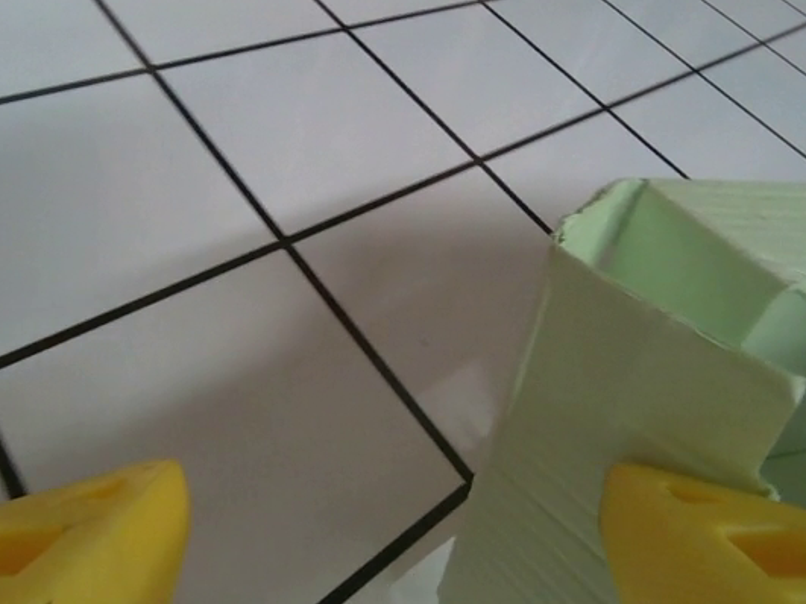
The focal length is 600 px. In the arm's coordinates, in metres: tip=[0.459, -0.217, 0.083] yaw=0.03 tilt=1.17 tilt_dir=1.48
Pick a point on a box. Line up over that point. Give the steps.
Box: pixel (632, 361)
Spot straight below the gripper: (318, 591)
Offset right in the image ≈ 0.029 m
Offset up in the image ≈ 0.013 m
Image right, in the arm's axes = (cos(yaw), sin(yaw)) = (cos(0.03), sin(0.03)) = (1.000, 0.030)
Image up, in the arm's axes = (-sin(yaw), cos(yaw)) = (-0.030, 1.000)
Move = offset right · image right + offset up · image up = 0.029 · (1.000, 0.030) + 0.013 · (-0.030, 1.000) = (0.029, 0.014) m
New position = tip + move = (0.459, -0.217) + (0.029, 0.014) = (0.488, -0.203) m
Distance to move = √(0.029² + 0.014²) = 0.032 m
Lined up before moving (within 0.02 m)? 0.032 ≥ 0.02, so no
